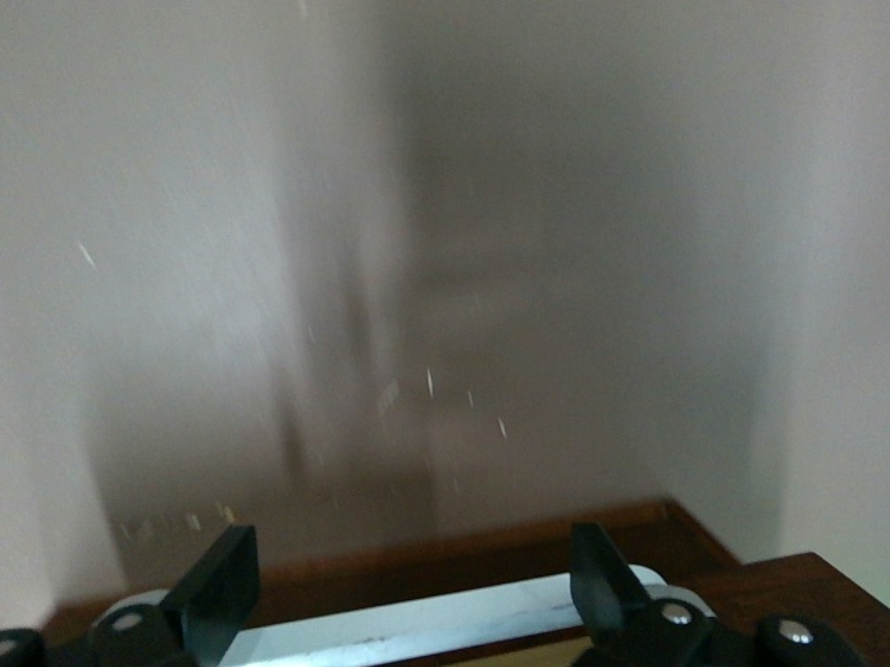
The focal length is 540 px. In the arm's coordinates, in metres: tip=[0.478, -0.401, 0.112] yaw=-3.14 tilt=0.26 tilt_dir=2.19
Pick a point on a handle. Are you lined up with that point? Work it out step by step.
Handle: pixel (447, 620)
Going straight down, the gripper lands at: (393, 390)
Gap right in the picture ≈ 0.009 m
Gap up in the picture ≈ -0.028 m
Picture right, in the arm's axes = (cos(yaw), sin(yaw)) = (cos(-3.14), sin(-3.14)) = (-1.000, -0.002)
Picture up, in the arm's axes = (-sin(yaw), cos(yaw)) = (0.002, -1.000)
Move = gap right * picture right + gap up * picture up = 0.009 * (-1.000, -0.002) + (-0.028) * (0.002, -1.000) = (-0.009, 0.028) m
New position = tip + move = (0.478, -0.401) + (-0.009, 0.028) = (0.469, -0.373) m
Length of the move = sqrt((-0.009)^2 + 0.028^2) = 0.029 m
Lined up (within 0.02 m)? 0.029 >= 0.02, so no
